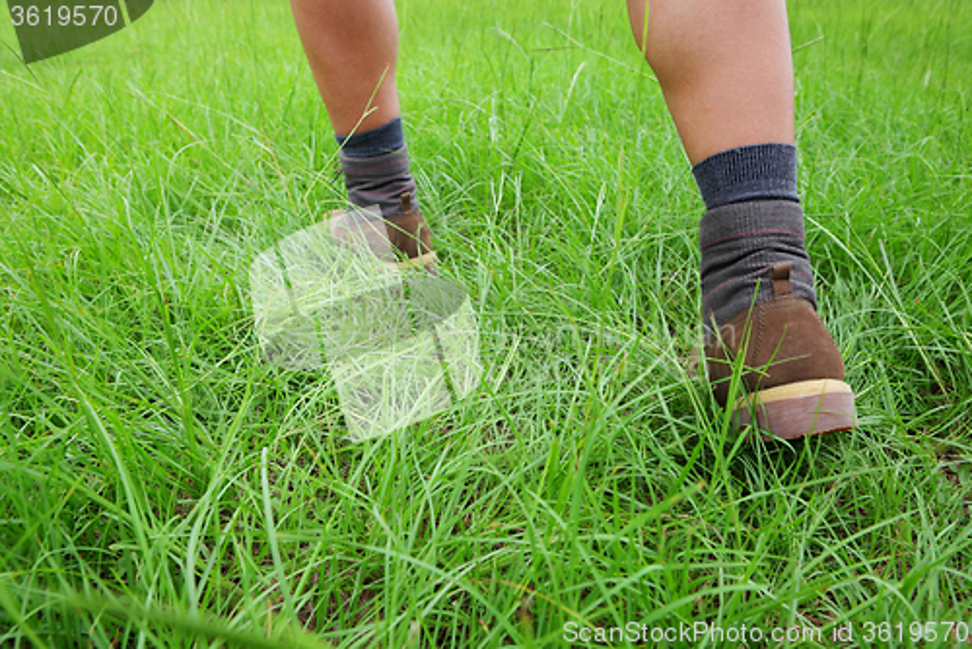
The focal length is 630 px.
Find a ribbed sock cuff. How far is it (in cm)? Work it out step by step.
Position in the image: (749, 175)
Edges: (696, 183), (796, 168)
Apparent span = sqrt((796 - 696)^2 + (183 - 168)^2) = 101 px
Actual span: about 7.4 cm
Depth = focal length * actual span / apparent span = 630 * 7.4 / 101 = 46.2 cm
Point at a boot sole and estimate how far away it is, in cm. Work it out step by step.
Position in the image: (799, 409)
Edges: (733, 412), (854, 407)
Apparent span = sqrt((854 - 733)^2 + (412 - 407)^2) = 121 px
Actual span: about 8.2 cm
Depth = focal length * actual span / apparent span = 630 * 8.2 / 121 = 42.7 cm
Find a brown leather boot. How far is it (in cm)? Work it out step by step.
Position in the image: (782, 368)
Edges: (745, 309), (823, 432)
Apparent span = sqrt((823 - 745)^2 + (432 - 309)^2) = 146 px
Actual span: about 10.1 cm
Depth = focal length * actual span / apparent span = 630 * 10.1 / 146 = 43.6 cm
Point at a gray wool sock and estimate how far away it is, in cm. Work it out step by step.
Position in the image: (749, 228)
Edges: (741, 309), (757, 144)
Apparent span = sqrt((757 - 741)^2 + (309 - 144)^2) = 166 px
Actual span: about 12.3 cm
Depth = focal length * actual span / apparent span = 630 * 12.3 / 166 = 46.7 cm
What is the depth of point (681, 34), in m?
0.457
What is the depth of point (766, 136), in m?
0.459
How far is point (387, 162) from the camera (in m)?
0.678
